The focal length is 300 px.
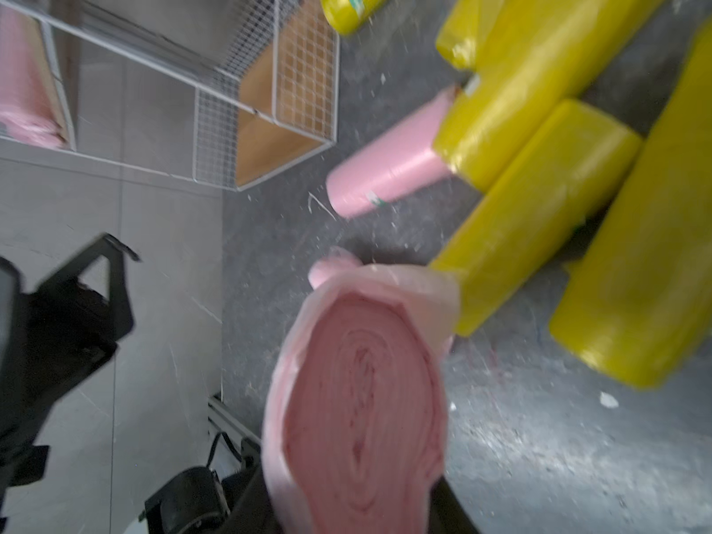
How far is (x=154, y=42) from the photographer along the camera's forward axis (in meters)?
0.632

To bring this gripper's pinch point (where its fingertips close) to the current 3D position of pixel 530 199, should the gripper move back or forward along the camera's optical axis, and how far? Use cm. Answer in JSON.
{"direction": "forward", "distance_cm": 6.3}

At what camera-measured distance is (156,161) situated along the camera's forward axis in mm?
640

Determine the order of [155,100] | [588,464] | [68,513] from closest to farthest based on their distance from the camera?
[588,464], [68,513], [155,100]

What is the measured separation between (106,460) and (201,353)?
0.226 meters

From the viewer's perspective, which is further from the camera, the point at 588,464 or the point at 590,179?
the point at 588,464

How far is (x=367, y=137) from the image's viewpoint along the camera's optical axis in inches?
12.41

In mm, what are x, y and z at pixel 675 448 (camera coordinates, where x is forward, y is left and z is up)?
(146, -156, -82)

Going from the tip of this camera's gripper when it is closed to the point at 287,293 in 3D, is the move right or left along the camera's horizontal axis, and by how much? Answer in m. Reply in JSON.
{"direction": "left", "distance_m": 0.099}

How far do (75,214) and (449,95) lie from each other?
67.7cm

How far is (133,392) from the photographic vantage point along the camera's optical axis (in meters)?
0.583

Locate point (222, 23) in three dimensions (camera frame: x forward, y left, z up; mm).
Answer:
(603, 269, 459)

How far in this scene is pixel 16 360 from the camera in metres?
0.142

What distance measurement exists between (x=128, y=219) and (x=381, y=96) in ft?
1.880

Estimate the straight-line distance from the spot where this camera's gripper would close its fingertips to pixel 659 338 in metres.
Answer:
0.124

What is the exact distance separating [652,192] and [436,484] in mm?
137

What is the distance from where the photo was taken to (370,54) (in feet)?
1.031

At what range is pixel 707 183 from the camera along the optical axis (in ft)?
0.360

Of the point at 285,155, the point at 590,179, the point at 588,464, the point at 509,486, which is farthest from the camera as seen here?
the point at 285,155

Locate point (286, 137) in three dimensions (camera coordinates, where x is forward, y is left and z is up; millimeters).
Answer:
(422, 98, 170)

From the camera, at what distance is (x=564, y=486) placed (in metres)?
0.179

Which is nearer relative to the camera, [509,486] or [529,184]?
[529,184]

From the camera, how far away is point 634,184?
13.1 centimetres

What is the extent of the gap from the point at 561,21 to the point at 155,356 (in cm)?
74.8

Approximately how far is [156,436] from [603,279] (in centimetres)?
76.5

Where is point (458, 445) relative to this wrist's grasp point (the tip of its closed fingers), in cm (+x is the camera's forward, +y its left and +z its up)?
(13.2, -7.8, -7.6)

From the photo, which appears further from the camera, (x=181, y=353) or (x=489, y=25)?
(x=181, y=353)
